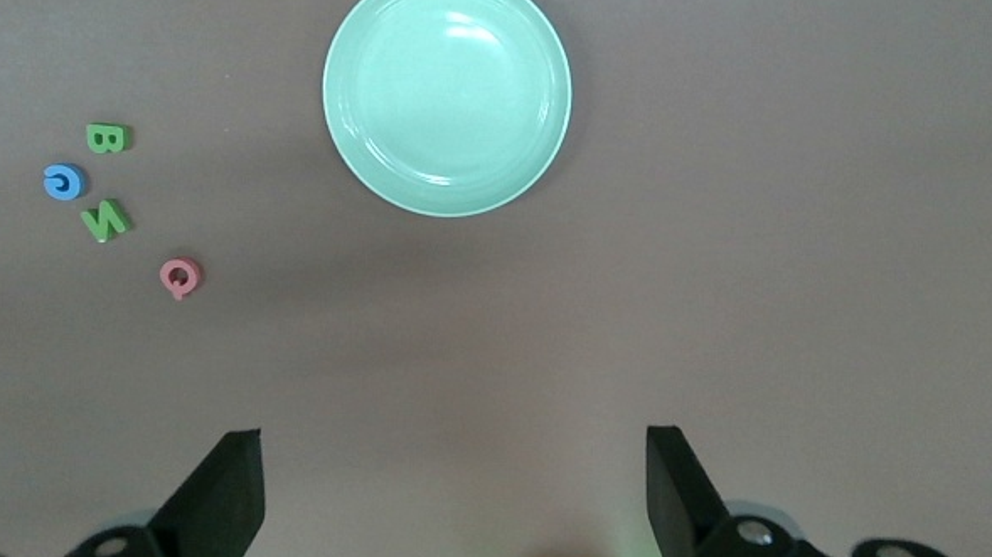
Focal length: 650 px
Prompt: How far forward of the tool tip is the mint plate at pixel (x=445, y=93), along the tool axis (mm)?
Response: 390 mm

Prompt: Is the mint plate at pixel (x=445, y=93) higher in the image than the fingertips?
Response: yes

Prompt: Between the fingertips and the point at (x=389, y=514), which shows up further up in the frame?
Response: the fingertips

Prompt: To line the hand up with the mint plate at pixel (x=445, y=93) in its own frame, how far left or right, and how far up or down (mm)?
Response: left 28 mm; up 106 mm

